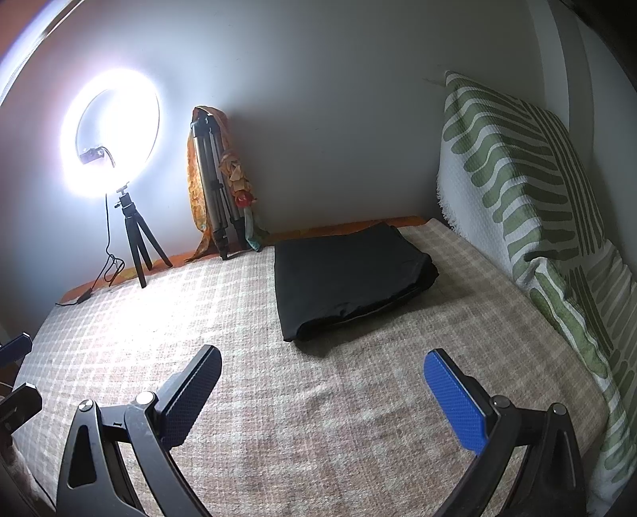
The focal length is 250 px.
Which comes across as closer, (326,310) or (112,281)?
(326,310)

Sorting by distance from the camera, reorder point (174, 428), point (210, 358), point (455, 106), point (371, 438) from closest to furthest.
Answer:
point (174, 428), point (210, 358), point (371, 438), point (455, 106)

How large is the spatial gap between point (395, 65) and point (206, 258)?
2.073ft

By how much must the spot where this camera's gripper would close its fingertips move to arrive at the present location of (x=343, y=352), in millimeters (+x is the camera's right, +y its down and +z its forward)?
(28, 71, 173)

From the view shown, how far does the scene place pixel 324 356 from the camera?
29.9 centimetres

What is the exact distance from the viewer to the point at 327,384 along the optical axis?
10.61 inches

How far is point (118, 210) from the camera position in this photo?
44.4 centimetres

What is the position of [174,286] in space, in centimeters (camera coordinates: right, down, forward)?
(-30.2, 3.7, 44.4)

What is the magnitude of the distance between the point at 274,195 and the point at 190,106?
29.2 cm

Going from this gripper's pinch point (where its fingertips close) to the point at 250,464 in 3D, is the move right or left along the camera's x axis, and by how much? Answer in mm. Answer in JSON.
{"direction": "left", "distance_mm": 74}

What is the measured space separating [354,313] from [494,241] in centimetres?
37.5

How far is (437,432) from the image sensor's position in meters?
0.195

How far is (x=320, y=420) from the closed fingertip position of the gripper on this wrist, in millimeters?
164

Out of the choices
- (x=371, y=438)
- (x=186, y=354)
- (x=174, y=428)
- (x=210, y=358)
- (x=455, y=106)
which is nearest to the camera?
(x=174, y=428)

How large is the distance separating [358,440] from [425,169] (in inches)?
23.46

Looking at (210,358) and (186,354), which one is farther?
(186,354)

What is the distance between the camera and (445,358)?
9.0 cm

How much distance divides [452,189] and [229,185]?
0.490 meters

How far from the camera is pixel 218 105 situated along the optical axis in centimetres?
39.5

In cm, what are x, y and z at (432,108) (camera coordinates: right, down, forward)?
(27.3, -39.0, 45.4)

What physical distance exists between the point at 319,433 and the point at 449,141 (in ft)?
2.006

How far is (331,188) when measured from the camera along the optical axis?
0.555 metres

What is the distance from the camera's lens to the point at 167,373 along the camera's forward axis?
278mm

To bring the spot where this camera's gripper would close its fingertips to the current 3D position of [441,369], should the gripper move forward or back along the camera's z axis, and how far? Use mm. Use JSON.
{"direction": "back", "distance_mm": 41}

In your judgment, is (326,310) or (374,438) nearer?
(374,438)

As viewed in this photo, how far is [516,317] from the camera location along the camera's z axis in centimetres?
29.7

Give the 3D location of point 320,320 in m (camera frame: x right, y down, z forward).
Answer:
(0.000, 0.066, 0.312)
